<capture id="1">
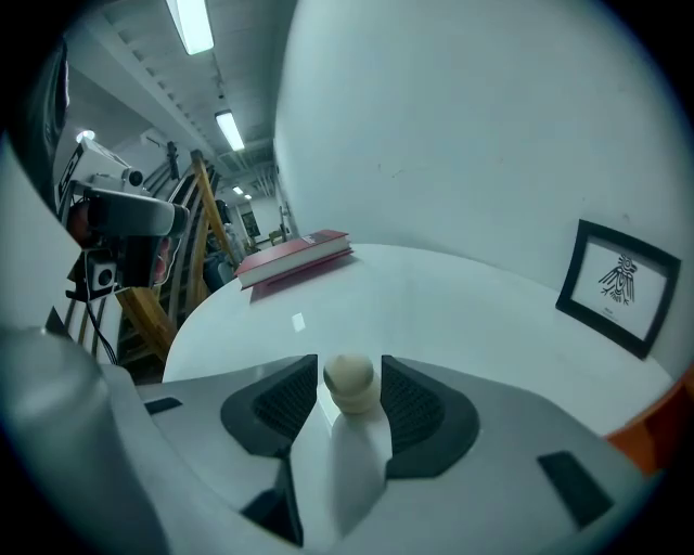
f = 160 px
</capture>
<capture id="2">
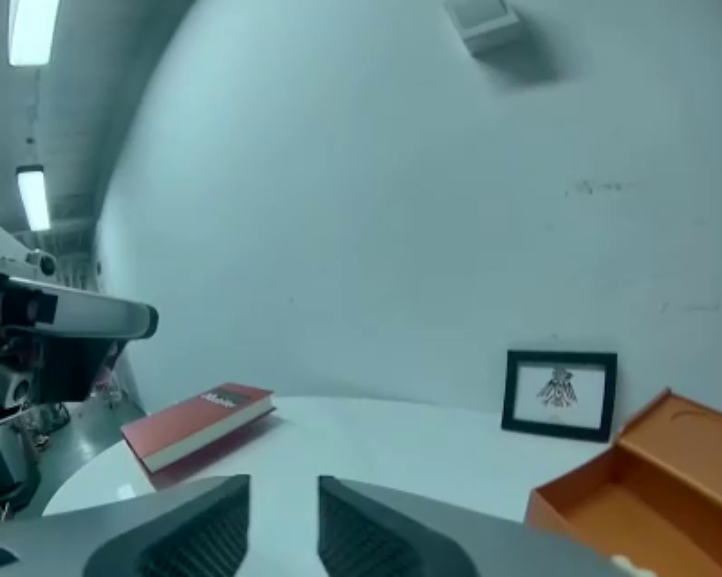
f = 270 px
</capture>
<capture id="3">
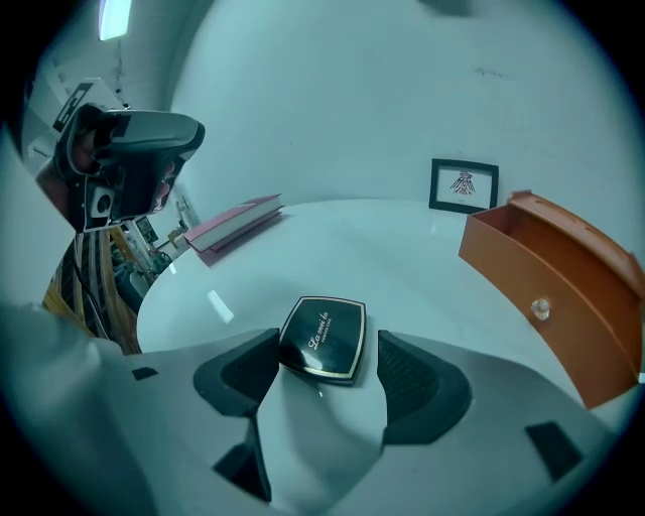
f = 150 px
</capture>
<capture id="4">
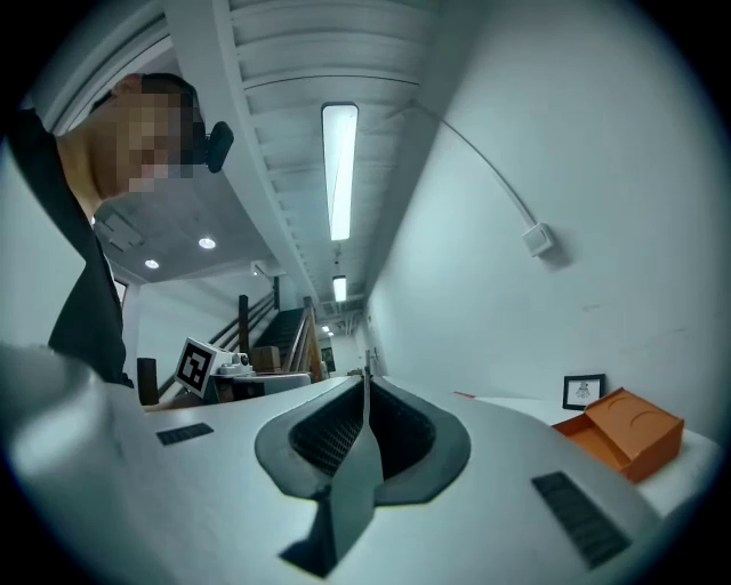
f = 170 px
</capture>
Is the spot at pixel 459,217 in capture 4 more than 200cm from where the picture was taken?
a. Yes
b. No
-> b
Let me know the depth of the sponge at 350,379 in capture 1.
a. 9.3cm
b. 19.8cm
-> a
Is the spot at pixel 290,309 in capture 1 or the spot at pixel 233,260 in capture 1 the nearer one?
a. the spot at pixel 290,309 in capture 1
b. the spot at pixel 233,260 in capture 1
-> a
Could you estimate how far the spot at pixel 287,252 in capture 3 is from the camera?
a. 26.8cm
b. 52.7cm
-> a
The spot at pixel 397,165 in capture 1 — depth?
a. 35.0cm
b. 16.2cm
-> a
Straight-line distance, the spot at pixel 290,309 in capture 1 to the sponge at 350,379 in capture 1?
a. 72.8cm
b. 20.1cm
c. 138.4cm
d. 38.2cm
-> b
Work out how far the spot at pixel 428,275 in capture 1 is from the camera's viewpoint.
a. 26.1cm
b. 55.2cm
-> a
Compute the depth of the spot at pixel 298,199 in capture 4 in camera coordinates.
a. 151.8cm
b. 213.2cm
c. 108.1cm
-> a
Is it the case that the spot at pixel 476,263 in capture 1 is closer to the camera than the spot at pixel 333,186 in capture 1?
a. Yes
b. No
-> a
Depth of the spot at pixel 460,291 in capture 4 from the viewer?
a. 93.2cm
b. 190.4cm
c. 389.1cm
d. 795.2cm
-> a
